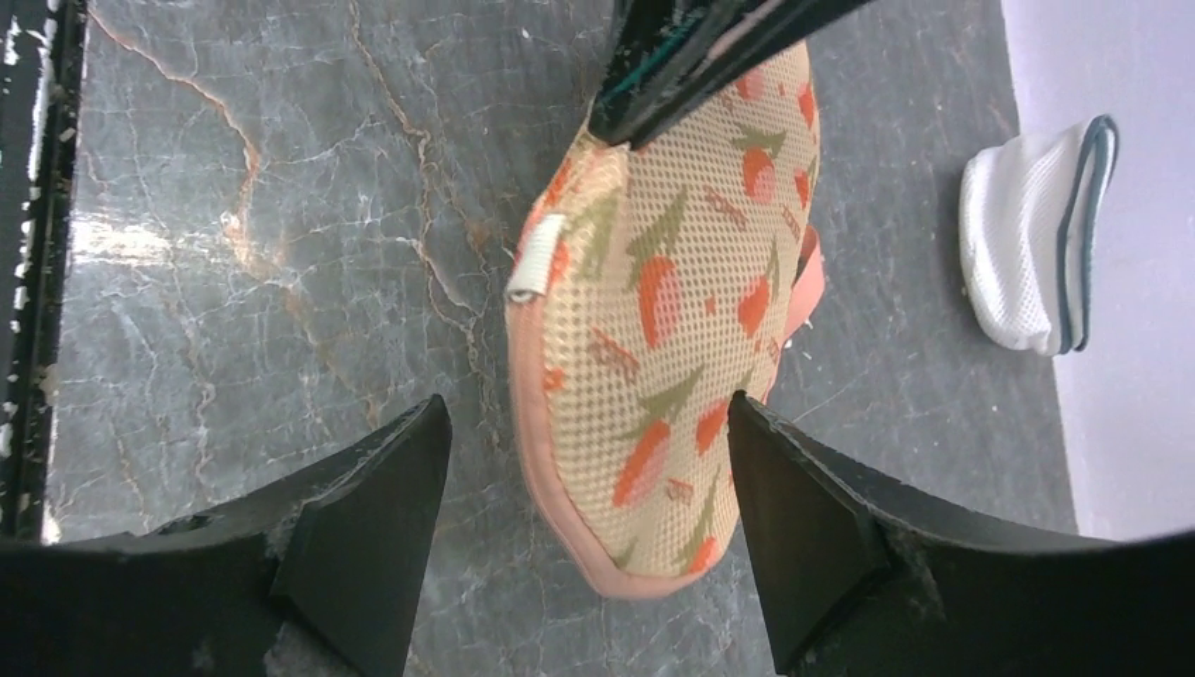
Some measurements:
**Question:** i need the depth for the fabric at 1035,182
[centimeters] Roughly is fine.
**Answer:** I'd estimate 43 centimeters.

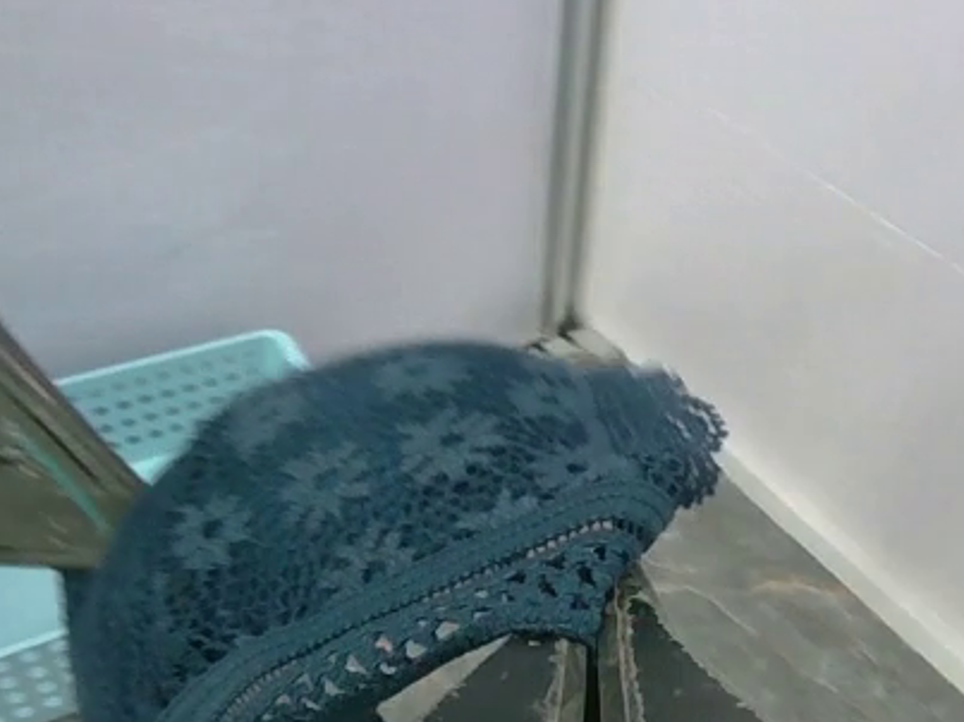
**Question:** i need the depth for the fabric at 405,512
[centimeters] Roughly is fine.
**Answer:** I'd estimate 12 centimeters.

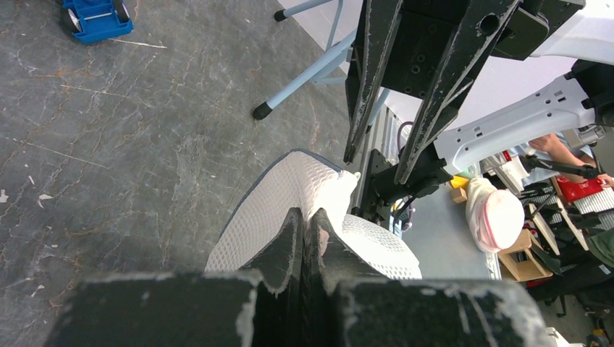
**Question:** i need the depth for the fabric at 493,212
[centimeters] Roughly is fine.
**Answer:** I'd estimate 81 centimeters.

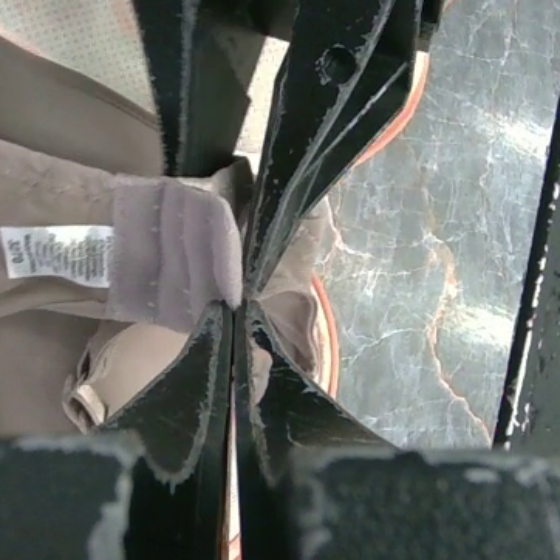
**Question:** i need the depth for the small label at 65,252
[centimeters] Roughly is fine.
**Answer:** I'd estimate 16 centimeters.

